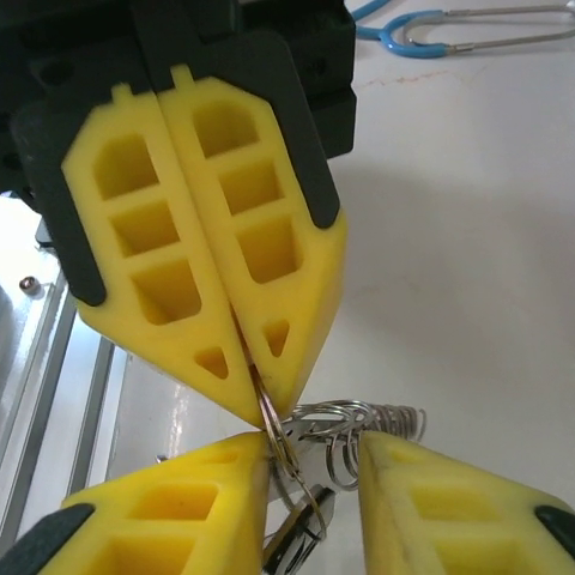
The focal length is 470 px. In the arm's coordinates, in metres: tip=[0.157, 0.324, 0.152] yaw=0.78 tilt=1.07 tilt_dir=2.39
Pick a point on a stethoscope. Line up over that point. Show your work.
Stethoscope: pixel (410, 48)
Spot straight below the gripper: (331, 539)
Gap right in the picture ~ 0.076 m
Gap up in the picture ~ 0.379 m
Picture right, in the arm's axes = (cos(yaw), sin(yaw)) = (cos(0.78), sin(0.78)) = (0.711, 0.703)
Picture up, in the arm's axes = (-sin(yaw), cos(yaw)) = (-0.703, 0.711)
Move = gap right * picture right + gap up * picture up = 0.076 * (0.711, 0.703) + 0.379 * (-0.703, 0.711) = (-0.212, 0.323) m
New position = tip + move = (0.157, 0.324) + (-0.212, 0.323) = (-0.055, 0.647) m
Distance to move = sqrt((-0.212)**2 + 0.323**2) = 0.386 m
Lined up before moving (within 0.02 m)? 0.386 >= 0.02, so no
